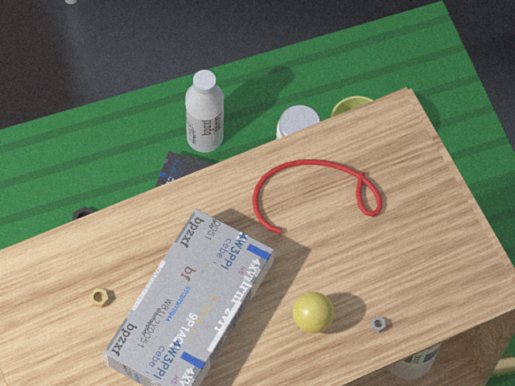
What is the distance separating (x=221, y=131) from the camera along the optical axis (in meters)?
2.032

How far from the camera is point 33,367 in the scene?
4.545ft

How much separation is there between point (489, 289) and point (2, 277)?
480 millimetres

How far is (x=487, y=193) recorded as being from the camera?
6.704ft

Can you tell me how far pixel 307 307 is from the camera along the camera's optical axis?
4.521ft

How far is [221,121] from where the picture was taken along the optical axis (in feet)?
6.578

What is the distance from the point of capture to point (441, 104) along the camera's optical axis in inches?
82.73

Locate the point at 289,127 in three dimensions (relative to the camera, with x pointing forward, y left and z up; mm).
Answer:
(1918, -42, 87)

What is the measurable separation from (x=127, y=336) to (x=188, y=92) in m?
0.653

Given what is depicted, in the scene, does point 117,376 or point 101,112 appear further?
point 101,112

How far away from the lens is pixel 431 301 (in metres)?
1.425

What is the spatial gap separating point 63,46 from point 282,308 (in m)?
1.700

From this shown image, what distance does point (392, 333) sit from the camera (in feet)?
4.628

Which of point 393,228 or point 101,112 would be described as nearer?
point 393,228

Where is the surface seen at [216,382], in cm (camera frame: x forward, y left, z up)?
(138.4, 3.9, -18.1)

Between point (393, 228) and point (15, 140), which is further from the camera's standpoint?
point (15, 140)

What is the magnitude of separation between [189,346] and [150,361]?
0.040 metres

